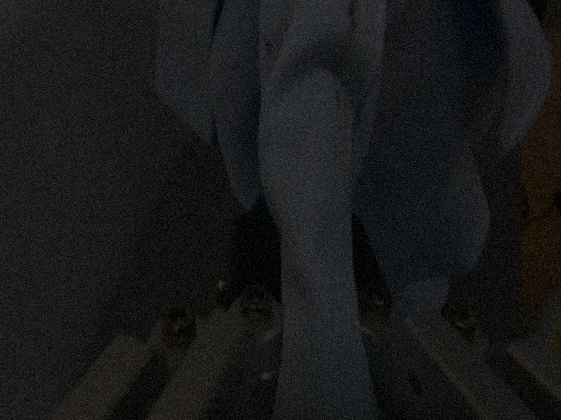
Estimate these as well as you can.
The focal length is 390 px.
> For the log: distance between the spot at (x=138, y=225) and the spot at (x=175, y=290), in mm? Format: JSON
{"result_mm": 151}
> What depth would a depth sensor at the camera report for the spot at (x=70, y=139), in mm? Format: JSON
{"result_mm": 570}
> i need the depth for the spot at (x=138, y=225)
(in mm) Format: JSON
{"result_mm": 712}
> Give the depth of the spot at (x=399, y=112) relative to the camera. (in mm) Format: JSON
{"result_mm": 150}
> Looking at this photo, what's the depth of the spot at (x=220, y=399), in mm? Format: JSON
{"result_mm": 73}
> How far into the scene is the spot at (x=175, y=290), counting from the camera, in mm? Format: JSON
{"result_mm": 624}
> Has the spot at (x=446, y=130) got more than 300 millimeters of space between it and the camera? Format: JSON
{"result": false}
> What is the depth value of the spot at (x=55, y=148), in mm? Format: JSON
{"result_mm": 545}
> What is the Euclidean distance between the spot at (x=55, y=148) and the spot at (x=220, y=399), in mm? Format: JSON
{"result_mm": 580}
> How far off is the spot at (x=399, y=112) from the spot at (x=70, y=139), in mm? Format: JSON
{"result_mm": 561}
